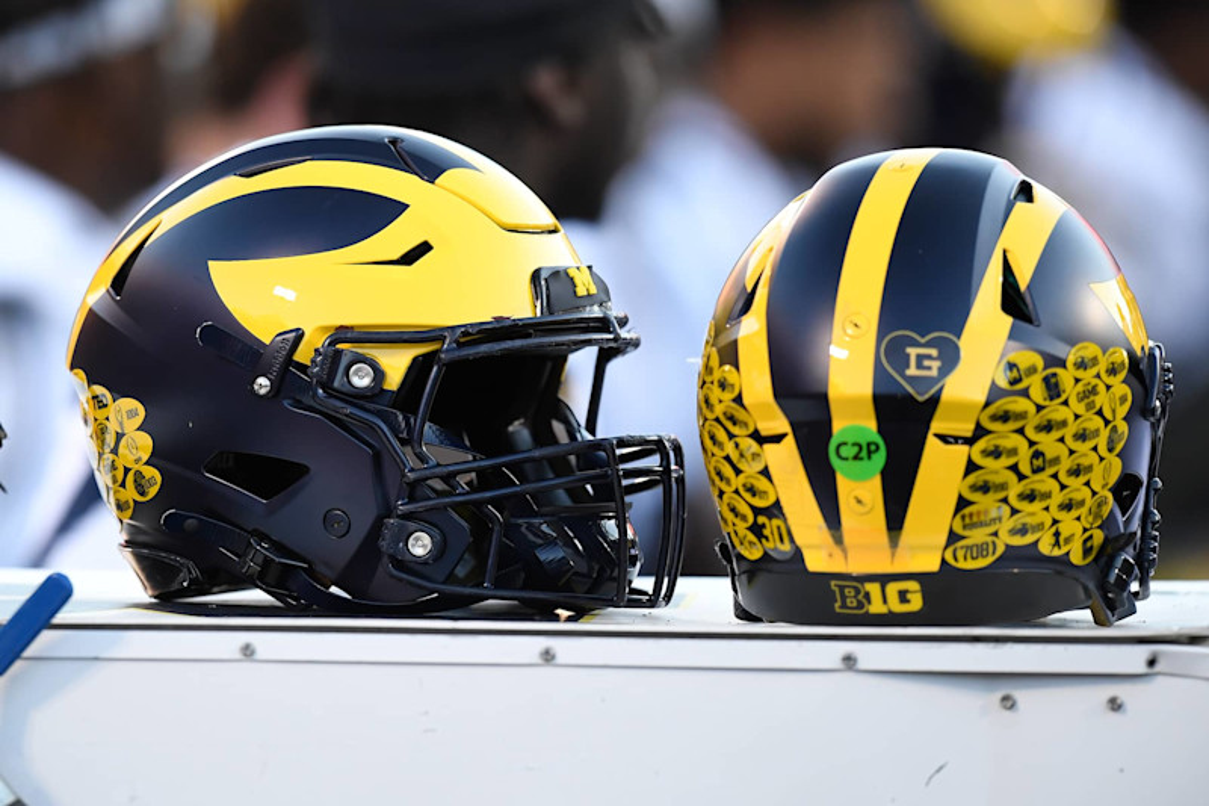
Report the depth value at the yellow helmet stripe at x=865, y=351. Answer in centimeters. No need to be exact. 112 cm or so.
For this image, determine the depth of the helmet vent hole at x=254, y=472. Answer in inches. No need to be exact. It's 48 in away.
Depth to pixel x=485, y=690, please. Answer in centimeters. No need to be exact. Pixel x=485, y=690 sits about 105 cm away.
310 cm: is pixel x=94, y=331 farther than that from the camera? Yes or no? No.
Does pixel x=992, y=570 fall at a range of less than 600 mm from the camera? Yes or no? No.
